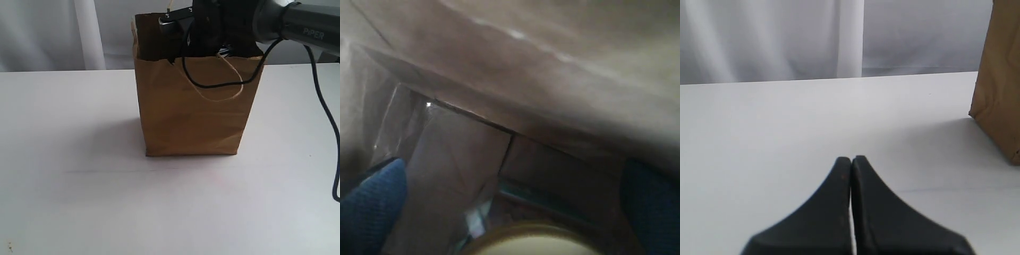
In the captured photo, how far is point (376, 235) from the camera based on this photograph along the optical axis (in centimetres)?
7.5

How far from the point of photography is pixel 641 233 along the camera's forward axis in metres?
0.082

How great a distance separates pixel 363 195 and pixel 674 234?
0.085 m

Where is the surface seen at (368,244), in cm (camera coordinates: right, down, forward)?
(-3.7, 3.4, 7.0)

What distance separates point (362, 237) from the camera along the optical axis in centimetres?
6.7

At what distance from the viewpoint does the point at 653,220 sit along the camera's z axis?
0.075 meters

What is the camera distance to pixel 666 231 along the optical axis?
6.9 cm

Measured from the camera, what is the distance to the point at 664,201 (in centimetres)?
7.9

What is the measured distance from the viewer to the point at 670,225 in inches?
2.68

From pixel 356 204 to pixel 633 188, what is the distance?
0.087 meters

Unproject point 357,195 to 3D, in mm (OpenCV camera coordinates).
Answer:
(-44, 23, 76)

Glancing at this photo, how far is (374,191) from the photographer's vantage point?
0.270 ft

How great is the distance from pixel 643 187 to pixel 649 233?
0.63 inches

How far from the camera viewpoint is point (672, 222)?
0.068 meters

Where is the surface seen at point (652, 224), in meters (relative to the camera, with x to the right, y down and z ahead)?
(0.041, 0.031, 0.076)
